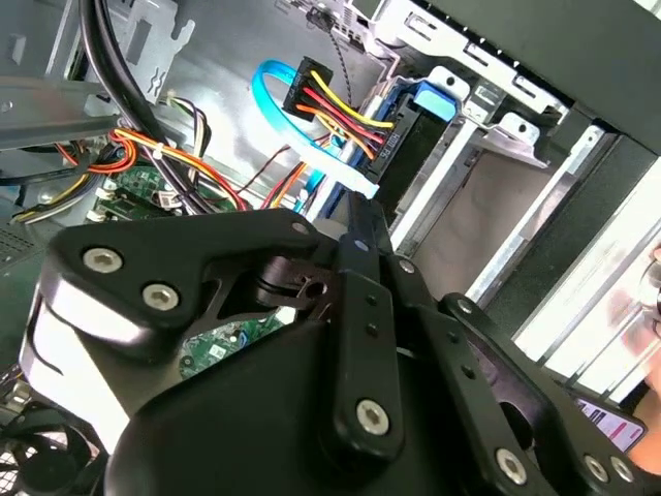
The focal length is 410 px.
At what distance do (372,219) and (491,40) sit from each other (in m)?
0.075

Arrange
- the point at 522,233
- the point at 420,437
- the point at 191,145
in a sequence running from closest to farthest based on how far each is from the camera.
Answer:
1. the point at 420,437
2. the point at 522,233
3. the point at 191,145

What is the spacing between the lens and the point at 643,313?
356 millimetres

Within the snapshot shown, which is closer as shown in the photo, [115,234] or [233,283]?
[115,234]

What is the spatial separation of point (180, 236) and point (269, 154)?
252 millimetres

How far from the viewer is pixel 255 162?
1.090 feet

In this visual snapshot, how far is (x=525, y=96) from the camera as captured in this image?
153 millimetres

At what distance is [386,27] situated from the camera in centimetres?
14.7

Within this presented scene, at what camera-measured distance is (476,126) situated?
0.558 feet

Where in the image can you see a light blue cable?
(310, 155)

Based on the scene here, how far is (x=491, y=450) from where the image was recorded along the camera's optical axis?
6.5 cm

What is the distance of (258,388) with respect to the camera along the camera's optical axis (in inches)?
2.75

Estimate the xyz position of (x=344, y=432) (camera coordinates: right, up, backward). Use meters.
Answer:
(0.002, -0.028, -0.060)

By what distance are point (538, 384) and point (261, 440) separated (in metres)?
0.069

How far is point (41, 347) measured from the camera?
7.8cm

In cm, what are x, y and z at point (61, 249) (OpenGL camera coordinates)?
(-4.6, -0.1, -7.0)

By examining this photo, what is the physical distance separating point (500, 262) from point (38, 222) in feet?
1.146

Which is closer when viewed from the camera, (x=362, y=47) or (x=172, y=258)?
(x=172, y=258)
